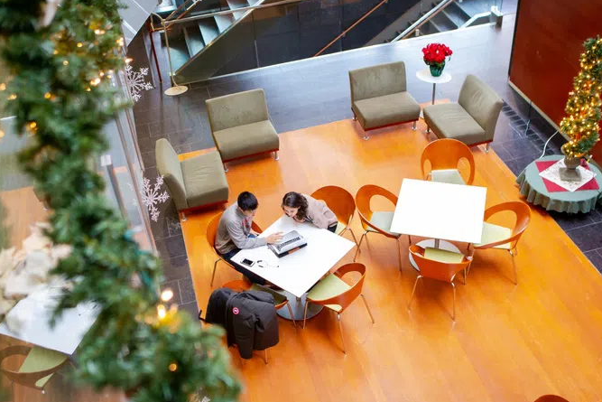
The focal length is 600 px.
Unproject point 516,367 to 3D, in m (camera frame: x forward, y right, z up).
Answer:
(5.71, 2.07, -1.59)

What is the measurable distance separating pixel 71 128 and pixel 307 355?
4.66 metres

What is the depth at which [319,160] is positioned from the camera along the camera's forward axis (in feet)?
28.1

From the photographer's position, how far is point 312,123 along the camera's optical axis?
30.8ft

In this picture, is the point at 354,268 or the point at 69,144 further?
the point at 354,268

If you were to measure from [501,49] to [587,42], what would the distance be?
14.2ft

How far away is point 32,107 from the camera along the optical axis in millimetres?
1713

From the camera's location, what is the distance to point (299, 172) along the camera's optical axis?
27.4 feet

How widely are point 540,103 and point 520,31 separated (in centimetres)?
119

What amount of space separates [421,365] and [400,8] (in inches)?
295

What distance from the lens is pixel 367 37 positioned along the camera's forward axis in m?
11.3

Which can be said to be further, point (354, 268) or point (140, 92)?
point (140, 92)

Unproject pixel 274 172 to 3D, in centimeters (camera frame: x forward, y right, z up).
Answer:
(838, -37, 39)

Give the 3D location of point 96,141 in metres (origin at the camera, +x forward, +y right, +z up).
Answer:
(1.75, -0.60, 0.17)

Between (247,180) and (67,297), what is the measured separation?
6.84m

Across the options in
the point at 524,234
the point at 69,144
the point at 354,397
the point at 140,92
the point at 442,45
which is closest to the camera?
the point at 69,144

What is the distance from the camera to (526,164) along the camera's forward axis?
8170 millimetres

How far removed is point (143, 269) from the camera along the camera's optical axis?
1594mm

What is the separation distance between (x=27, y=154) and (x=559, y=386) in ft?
17.4

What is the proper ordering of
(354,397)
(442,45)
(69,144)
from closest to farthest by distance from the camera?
(69,144) → (354,397) → (442,45)

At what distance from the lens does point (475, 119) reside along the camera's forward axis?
8.41m

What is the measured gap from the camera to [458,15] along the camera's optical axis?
11.6 m

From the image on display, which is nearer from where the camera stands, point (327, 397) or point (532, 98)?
point (327, 397)
